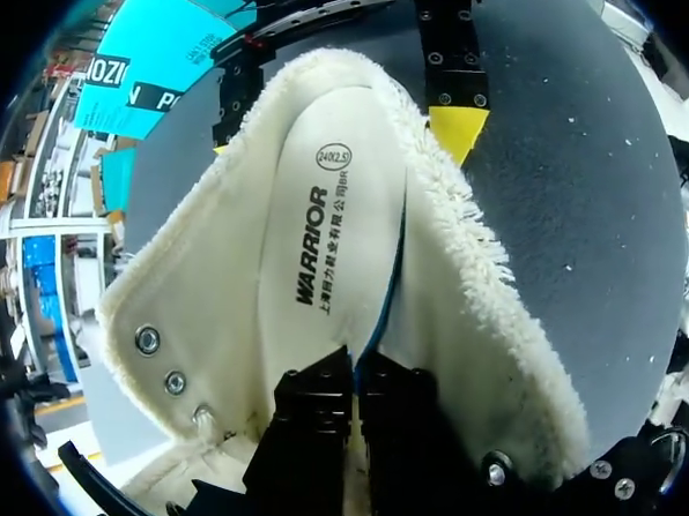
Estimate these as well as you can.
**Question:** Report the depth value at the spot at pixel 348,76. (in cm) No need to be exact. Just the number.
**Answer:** 8

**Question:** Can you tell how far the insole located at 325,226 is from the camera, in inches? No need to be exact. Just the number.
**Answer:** 4

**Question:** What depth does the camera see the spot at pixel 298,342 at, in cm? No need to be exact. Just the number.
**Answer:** 11

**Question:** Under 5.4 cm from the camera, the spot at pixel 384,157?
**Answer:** No.

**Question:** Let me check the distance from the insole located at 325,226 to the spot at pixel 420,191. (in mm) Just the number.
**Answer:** 44

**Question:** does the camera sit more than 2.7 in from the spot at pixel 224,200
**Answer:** Yes.

